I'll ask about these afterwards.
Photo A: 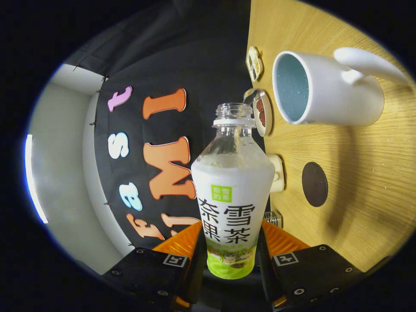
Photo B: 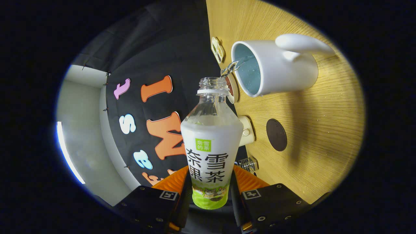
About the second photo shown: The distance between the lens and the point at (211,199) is 0.10 m.
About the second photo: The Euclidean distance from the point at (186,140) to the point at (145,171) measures 1.08 m.
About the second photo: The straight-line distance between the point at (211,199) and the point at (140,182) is 1.32 m.
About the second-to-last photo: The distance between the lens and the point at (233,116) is 0.09 m.
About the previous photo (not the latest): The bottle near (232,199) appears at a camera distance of 0.08 m.
